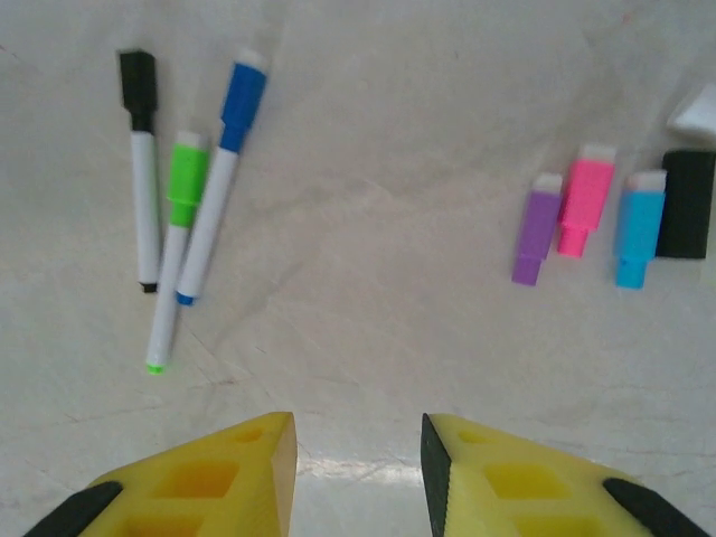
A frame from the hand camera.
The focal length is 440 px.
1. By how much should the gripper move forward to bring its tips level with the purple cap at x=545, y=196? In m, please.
The axial distance from the jaws to the purple cap at x=545, y=196 is 0.087 metres.
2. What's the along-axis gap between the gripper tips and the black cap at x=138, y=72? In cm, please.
Along the tool axis, the black cap at x=138, y=72 sits beyond the tool tip by 14.1 centimetres.
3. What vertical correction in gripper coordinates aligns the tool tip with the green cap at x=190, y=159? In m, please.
The TCP, moving up or down in the gripper's own frame to center on the green cap at x=190, y=159, needs to go 0.032 metres up.
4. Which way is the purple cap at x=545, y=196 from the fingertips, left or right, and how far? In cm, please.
Relative to the jaws, the side-to-side position of the purple cap at x=545, y=196 is 6.8 centimetres to the right.
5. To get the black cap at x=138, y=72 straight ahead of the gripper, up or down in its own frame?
In the gripper frame, the vertical direction toward the black cap at x=138, y=72 is up.
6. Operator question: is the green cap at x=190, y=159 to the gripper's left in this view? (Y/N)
Y
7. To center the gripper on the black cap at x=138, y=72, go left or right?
To bring the tool in line with the black cap at x=138, y=72, nudge it left.
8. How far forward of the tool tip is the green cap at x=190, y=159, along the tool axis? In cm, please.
Along the tool axis, the green cap at x=190, y=159 sits beyond the tool tip by 12.2 centimetres.
